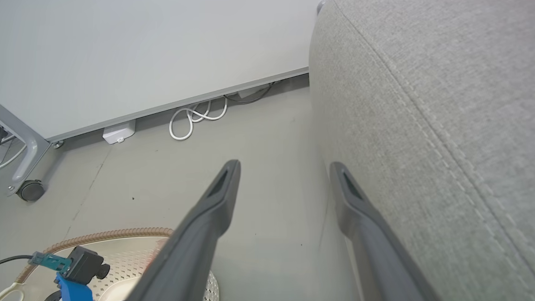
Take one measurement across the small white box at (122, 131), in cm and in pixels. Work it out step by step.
True size ~ 10.0 cm
Edges: (103, 137), (134, 128)
Size in pixels = sqrt((134 - 103)**2 + (137 - 128)**2) = 32 px
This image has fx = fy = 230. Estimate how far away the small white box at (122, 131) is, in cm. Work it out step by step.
Distance = focal length * true size / size in pixels = 230 * 10.0 / 32 = 71.9 cm
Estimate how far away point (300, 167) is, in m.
0.539
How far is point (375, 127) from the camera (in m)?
0.157
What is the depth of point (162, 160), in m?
0.641
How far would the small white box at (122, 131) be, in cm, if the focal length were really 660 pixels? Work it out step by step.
Distance = focal length * true size / size in pixels = 660 * 10.0 / 32 = 206.2 cm
